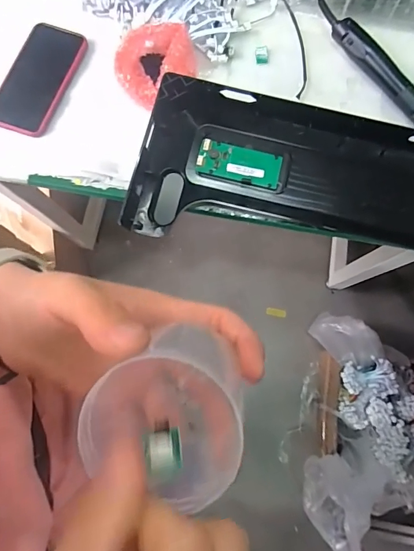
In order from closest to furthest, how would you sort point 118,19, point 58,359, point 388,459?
point 58,359
point 118,19
point 388,459

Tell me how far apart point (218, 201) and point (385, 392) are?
0.74 metres

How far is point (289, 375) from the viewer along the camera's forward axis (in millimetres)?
1278

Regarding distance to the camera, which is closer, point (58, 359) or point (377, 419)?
point (58, 359)

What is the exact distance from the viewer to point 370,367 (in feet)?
3.41

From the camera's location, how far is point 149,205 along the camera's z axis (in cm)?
53.0

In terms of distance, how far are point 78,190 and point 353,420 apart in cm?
84.3

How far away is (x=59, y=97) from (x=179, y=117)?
0.17 meters

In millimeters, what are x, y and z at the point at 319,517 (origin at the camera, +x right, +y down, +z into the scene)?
(252, 525, 991)

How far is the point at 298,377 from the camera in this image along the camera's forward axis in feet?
4.17

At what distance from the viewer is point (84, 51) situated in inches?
22.66

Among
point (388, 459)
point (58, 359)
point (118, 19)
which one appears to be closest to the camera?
point (58, 359)

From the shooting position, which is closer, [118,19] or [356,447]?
[118,19]

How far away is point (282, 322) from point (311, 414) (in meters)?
0.27

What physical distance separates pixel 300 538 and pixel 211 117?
46.06 inches

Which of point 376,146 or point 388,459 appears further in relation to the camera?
point 388,459

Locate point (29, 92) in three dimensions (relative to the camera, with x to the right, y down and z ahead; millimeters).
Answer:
(-238, -248, 557)

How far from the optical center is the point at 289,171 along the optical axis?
54.6cm

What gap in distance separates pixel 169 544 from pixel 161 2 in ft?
2.07

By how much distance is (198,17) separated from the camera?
0.57 metres

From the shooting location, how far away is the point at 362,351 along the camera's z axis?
1054mm

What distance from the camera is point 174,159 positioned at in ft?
1.78

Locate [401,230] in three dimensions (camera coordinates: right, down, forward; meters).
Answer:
(0.259, -0.061, 0.535)
